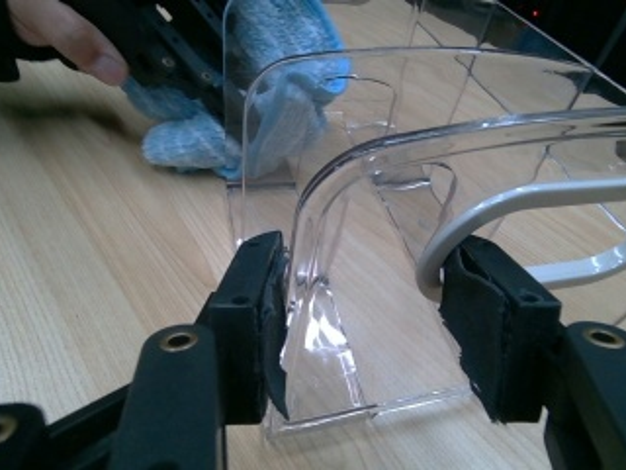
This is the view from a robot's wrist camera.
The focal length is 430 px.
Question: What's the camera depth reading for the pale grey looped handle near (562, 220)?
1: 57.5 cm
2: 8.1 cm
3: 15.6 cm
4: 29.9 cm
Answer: 4: 29.9 cm

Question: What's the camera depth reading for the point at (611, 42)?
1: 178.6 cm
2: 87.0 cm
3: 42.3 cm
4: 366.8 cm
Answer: 1: 178.6 cm

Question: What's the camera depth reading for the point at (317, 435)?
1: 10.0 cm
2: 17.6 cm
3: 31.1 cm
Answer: 2: 17.6 cm

